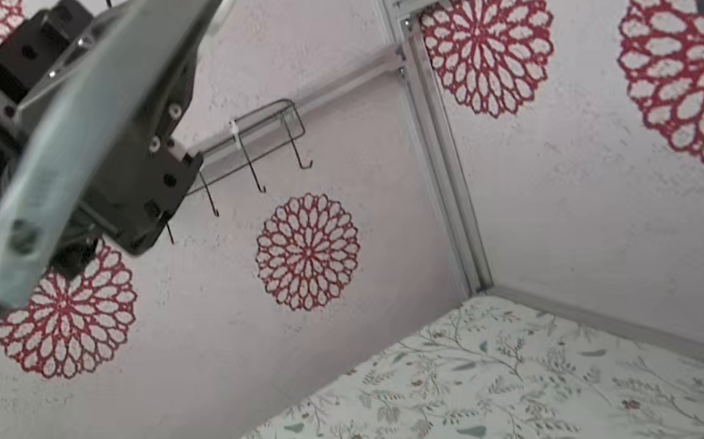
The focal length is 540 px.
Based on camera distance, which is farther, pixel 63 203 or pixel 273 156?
pixel 273 156

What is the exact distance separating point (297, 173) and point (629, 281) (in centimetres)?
42.2

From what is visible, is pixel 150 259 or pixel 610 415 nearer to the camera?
pixel 610 415

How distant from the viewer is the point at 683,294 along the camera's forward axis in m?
0.70

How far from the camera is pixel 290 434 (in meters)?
0.71

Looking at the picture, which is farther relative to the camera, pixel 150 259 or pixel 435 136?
pixel 435 136

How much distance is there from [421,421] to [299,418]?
6.63 inches

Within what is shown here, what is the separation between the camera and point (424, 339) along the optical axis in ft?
2.75

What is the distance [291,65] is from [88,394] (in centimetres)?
53.6

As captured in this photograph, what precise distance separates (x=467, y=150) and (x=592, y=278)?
0.23 metres

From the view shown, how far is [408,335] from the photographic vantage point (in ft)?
3.08

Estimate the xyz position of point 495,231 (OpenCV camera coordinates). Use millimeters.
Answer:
(198, 22, 901)

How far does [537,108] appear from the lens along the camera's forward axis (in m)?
0.75

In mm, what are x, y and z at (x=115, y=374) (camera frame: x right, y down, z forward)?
(-340, 213, 710)

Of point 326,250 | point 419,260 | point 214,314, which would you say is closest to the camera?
point 214,314

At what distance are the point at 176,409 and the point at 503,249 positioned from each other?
542mm

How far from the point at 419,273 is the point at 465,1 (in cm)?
37.7

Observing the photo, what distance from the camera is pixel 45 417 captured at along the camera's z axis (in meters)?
0.66

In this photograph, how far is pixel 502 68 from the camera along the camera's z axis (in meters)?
0.77

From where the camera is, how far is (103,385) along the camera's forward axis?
0.70 meters

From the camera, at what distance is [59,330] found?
26.18 inches

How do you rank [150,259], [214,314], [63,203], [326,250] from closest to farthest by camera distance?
[63,203] → [150,259] → [214,314] → [326,250]

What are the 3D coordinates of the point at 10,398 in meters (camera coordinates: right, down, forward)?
(-0.474, 0.236, 0.638)
